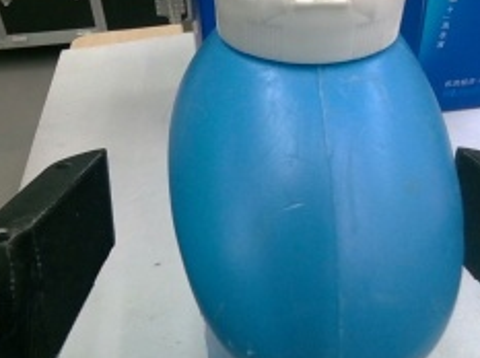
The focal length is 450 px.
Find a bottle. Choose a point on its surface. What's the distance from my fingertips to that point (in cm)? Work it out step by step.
Where the fingertips would meet: at (273, 175), depth ≈ 11.2 cm
Bottle: at (318, 212), depth ≈ 6.2 cm
Forward = object depth - fingertip depth = 6.2 - 11.2 = -5.0 cm
Right of the fingertips ≈ 0.2 cm
Down from the fingertips ≈ 0.2 cm
Straight-line distance = √(forward² + right² + down²) = √((-5.0)² + 0.2² + 0.2²) = 5.0 cm
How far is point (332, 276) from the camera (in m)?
0.06
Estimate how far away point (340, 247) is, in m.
0.06
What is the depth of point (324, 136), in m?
0.06
